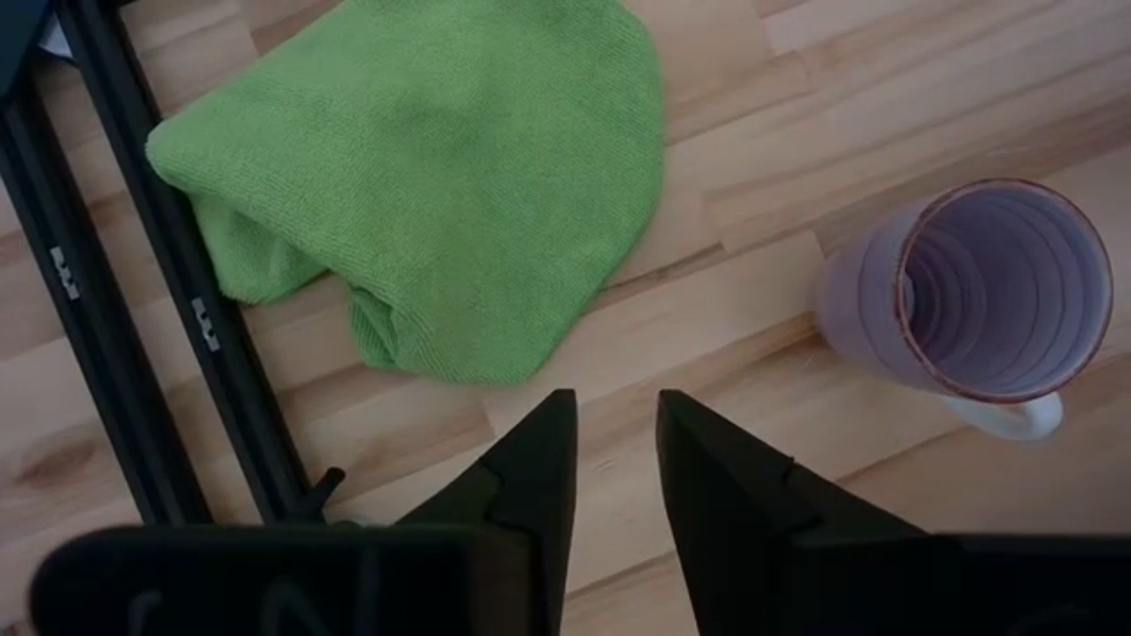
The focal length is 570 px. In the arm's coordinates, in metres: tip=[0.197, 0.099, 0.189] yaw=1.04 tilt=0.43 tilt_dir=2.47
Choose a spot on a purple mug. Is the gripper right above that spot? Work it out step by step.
Purple mug: pixel (967, 292)
Spot straight below the gripper: (565, 386)
Error right in the picture ≈ 0.193 m
Error up in the picture ≈ 0.046 m
Picture right, in the arm's axes = (cos(yaw), sin(yaw)) = (cos(1.04), sin(1.04)) = (0.506, 0.862)
Picture up, in the arm's axes = (-sin(yaw), cos(yaw)) = (-0.862, 0.506)
Move = error right × picture right + error up × picture up = 0.193 × (0.506, 0.862) + 0.046 × (-0.862, 0.506) = (0.058, 0.190) m
Target = tip + move = (0.197, 0.099) + (0.058, 0.190) = (0.255, 0.289) m
Length of the move = √(0.058² + 0.190²) = 0.199 m
Lined up (within 0.02 m)? 0.199 ≥ 0.02, so no
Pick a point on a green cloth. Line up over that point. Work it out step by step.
Green cloth: pixel (421, 158)
Spot straight below the gripper: (565, 386)
Error right in the picture ≈ -0.072 m
Error up in the picture ≈ 0.113 m
Picture right, in the arm's axes = (cos(yaw), sin(yaw)) = (cos(1.04), sin(1.04)) = (0.506, 0.862)
Picture up, in the arm's axes = (-sin(yaw), cos(yaw)) = (-0.862, 0.506)
Move = error right × picture right + error up × picture up = -0.072 × (0.506, 0.862) + 0.113 × (-0.862, 0.506) = (-0.134, -0.005) m
Target = tip + move = (0.197, 0.099) + (-0.134, -0.005) = (0.063, 0.094) m
Length of the move = √((-0.134)² + (-0.005)²) = 0.134 m
Lined up already (within 0.02 m)? 0.134 ≥ 0.02, so no
